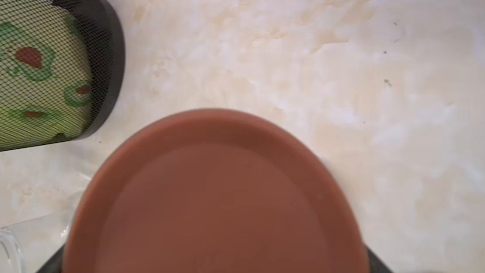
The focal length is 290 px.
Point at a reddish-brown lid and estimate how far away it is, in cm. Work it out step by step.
Pixel: (217, 241)
Endpoints: (68, 237), (360, 237)
Size in pixels = 360 - 68 = 292 px
Physical size: about 7.5 cm
Distance = focal length * physical size / size in pixels = 290 * 7.5 / 292 = 7.4 cm
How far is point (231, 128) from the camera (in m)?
0.08
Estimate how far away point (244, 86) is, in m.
0.26
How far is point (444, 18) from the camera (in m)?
0.19
